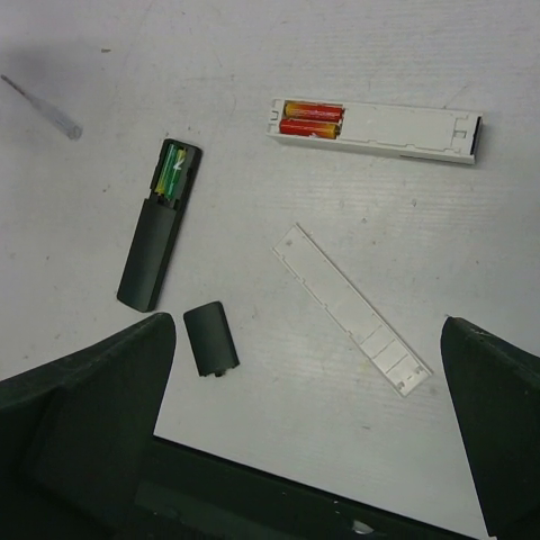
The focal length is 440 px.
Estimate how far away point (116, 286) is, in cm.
40.8
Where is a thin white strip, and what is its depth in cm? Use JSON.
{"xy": [348, 308], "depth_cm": 32.7}
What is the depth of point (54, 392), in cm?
8.0
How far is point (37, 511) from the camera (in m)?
0.075
